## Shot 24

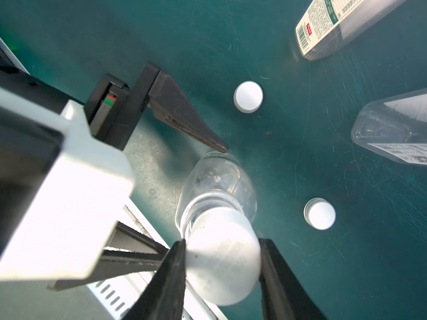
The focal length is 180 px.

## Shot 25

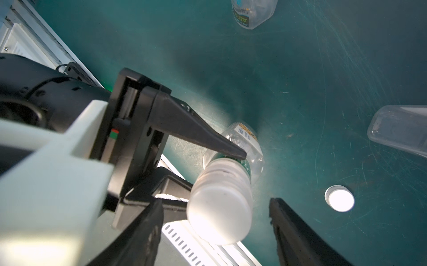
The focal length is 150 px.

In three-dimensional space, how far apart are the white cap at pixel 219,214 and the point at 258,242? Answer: 0.294 m
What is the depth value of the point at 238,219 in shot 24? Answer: 0.090 m
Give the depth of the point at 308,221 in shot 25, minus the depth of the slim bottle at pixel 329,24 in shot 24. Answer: 0.098 m
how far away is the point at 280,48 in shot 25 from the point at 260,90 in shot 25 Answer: 0.073 m
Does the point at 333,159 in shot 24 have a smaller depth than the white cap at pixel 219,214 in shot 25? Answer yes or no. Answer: no
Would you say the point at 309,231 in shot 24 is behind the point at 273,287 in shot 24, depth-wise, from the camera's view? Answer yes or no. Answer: yes
